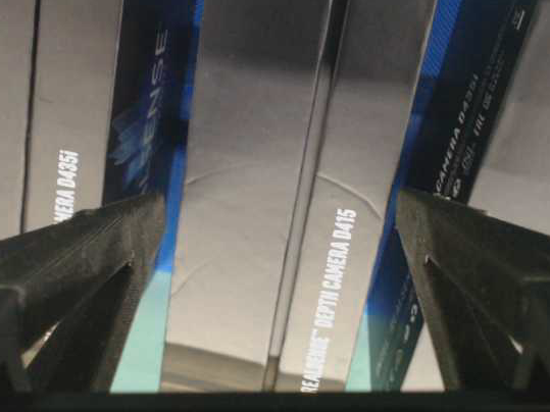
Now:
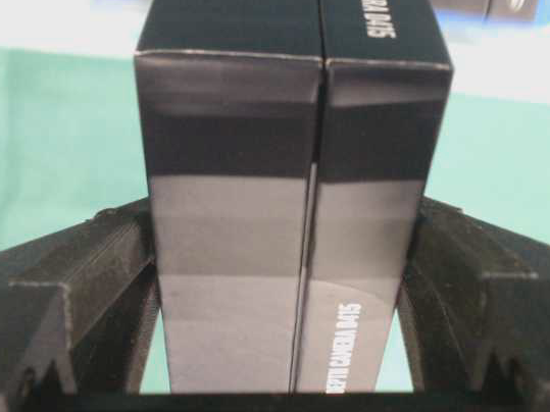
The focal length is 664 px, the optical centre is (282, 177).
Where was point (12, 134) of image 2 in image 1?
out of view
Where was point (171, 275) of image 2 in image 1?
moved
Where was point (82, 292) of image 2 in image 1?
on the gripper
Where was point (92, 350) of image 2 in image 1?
on the gripper
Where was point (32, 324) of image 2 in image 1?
on the gripper
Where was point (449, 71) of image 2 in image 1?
moved
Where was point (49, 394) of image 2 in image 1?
on the gripper
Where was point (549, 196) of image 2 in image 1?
out of view
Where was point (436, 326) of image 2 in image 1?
on the gripper
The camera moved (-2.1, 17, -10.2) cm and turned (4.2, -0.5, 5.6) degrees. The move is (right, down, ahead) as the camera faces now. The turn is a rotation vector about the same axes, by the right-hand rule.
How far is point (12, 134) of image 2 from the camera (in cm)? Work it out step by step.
Same point in image 1: out of view, so can't triangulate
Depth by eye ≈ 44.8 cm
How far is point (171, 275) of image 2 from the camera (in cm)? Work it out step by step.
Same point in image 1: it moved, so can't triangulate
Depth by eye ≈ 12.8 cm
